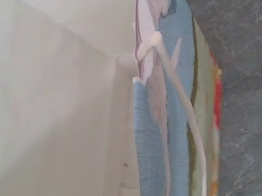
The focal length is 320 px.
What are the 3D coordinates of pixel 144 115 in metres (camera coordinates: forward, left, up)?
(0.101, -0.004, -0.006)

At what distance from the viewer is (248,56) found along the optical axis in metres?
0.380

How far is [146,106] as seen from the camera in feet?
0.336

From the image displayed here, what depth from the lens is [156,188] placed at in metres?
0.104

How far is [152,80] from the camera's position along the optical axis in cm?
10.8

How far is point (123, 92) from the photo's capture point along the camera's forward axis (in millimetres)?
370

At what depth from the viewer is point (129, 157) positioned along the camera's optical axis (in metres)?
0.361

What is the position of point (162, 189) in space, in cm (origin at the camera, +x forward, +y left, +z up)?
(10.8, -1.1, -3.2)

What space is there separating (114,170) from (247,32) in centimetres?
23.3

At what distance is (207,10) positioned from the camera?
405 mm

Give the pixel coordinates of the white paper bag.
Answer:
(27, 122)

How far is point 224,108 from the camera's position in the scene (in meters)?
0.371
